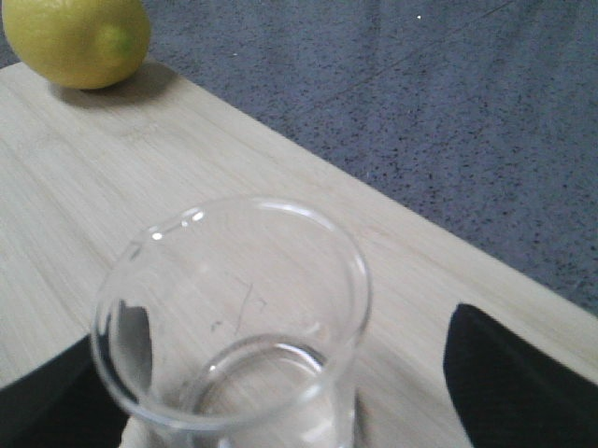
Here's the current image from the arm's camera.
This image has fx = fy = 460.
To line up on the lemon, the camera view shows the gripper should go up.
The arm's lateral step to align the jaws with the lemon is ten centimetres to the left.
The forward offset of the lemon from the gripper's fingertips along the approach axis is fourteen centimetres.
